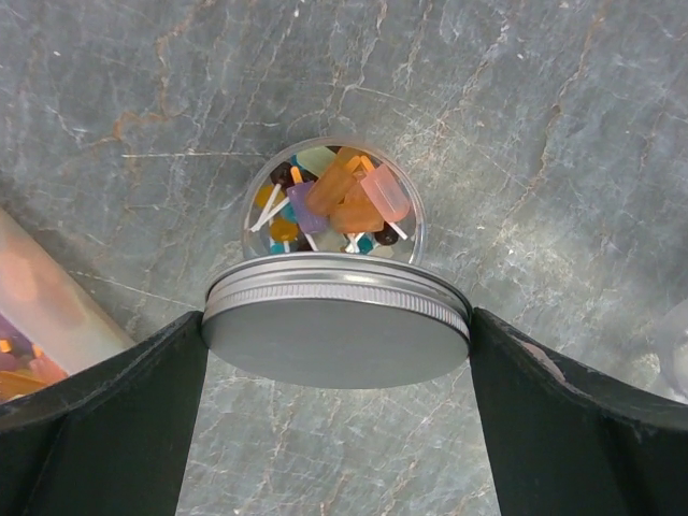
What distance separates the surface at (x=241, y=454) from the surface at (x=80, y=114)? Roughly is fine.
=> 22 centimetres
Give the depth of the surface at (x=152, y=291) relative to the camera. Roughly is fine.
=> 26 centimetres
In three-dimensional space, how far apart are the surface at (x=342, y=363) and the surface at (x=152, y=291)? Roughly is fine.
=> 16 centimetres
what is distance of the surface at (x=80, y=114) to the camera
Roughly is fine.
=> 24 centimetres
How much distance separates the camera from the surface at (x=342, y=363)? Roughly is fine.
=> 14 centimetres
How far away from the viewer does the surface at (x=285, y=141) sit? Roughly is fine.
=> 25 centimetres
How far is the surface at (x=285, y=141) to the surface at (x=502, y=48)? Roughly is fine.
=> 12 centimetres
